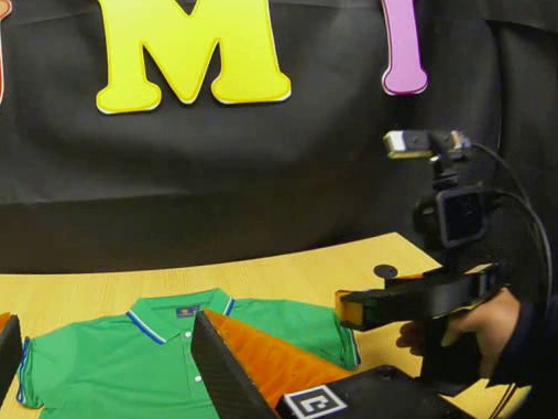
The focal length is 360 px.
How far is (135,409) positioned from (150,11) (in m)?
0.663

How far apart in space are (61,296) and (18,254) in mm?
134

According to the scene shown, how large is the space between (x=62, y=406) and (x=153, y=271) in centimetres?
34.7

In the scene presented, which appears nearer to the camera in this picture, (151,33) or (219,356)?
(219,356)

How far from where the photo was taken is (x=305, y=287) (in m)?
0.614

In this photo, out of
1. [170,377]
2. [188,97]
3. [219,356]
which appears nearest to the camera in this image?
[219,356]

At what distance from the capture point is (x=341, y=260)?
0.704 metres

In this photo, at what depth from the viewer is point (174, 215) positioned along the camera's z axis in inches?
23.39

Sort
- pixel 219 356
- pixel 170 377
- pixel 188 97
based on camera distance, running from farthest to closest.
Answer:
pixel 188 97 > pixel 170 377 > pixel 219 356

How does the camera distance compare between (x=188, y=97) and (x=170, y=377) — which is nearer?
(x=170, y=377)

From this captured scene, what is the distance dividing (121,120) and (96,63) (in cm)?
12.2

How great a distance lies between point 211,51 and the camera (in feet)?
1.725

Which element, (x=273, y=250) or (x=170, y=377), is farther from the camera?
(x=273, y=250)

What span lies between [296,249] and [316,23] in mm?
485

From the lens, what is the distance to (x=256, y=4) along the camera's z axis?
0.523 meters

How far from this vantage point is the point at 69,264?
558 mm

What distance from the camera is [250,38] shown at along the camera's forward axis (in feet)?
1.762

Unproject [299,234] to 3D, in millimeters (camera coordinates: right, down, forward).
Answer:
(44, 55, 713)

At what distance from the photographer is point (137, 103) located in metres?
0.512

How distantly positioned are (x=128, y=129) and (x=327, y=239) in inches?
18.51

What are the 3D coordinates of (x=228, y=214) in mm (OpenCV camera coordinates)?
(-91, 10, 632)

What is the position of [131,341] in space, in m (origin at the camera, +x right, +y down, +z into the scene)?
(-0.190, 0.219, 0.442)

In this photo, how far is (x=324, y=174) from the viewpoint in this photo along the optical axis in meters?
0.677
